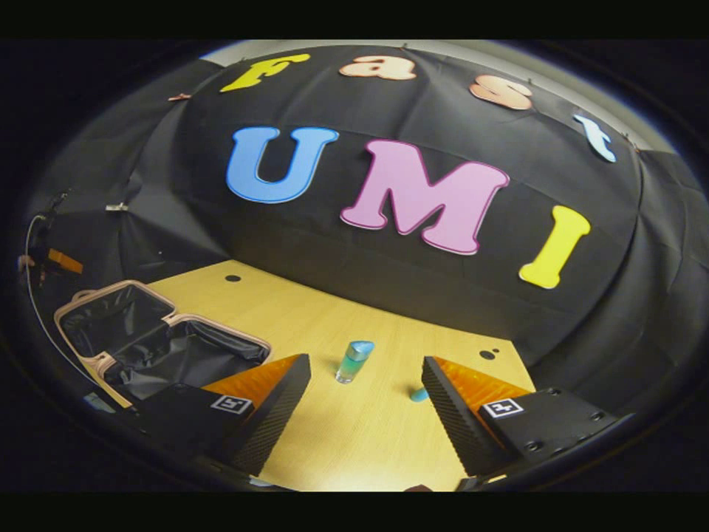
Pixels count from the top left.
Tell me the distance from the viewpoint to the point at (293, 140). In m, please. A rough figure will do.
0.50

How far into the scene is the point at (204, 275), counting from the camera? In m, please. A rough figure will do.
0.63

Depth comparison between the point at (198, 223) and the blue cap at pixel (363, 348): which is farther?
point at (198, 223)

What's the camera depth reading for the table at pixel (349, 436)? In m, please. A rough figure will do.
0.25

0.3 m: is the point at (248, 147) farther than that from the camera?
Yes

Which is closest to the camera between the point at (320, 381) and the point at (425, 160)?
point at (320, 381)

